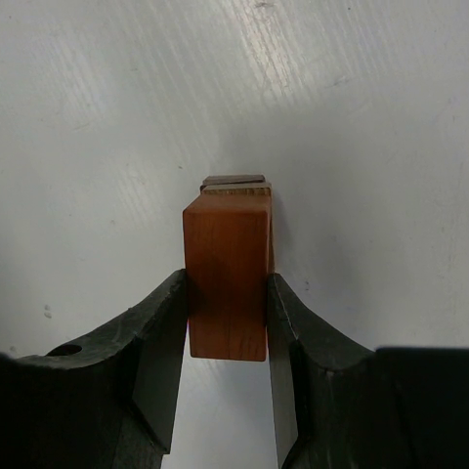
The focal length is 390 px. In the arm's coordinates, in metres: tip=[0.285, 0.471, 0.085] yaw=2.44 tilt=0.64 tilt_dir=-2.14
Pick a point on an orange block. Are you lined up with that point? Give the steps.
Orange block: at (226, 243)
Going straight down, the gripper lands at: (227, 280)
Error right in the picture ~ 0.002 m
Error up in the picture ~ 0.018 m
Picture right, in the arm's axes = (cos(yaw), sin(yaw)) = (cos(2.44), sin(2.44)) = (-0.764, 0.645)
Picture up, in the arm's axes = (-sin(yaw), cos(yaw)) = (-0.645, -0.764)
Move = error right * picture right + error up * picture up = 0.002 * (-0.764, 0.645) + 0.018 * (-0.645, -0.764) = (-0.013, -0.012) m
Goal = tip + move = (0.285, 0.471) + (-0.013, -0.012) = (0.272, 0.459) m
Length of the move = sqrt((-0.013)**2 + (-0.012)**2) = 0.018 m
Lined up (within 0.02 m)? 0.018 < 0.02, so yes
